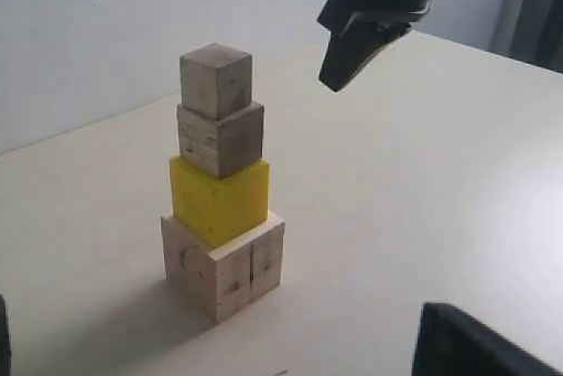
Measure the gap from the fingertips to the small wood cube @ (216, 72). Answer in inches.
11 inches

Measure the gap from the fingertips to the yellow cube @ (223, 207). Answer in inches.
12 inches

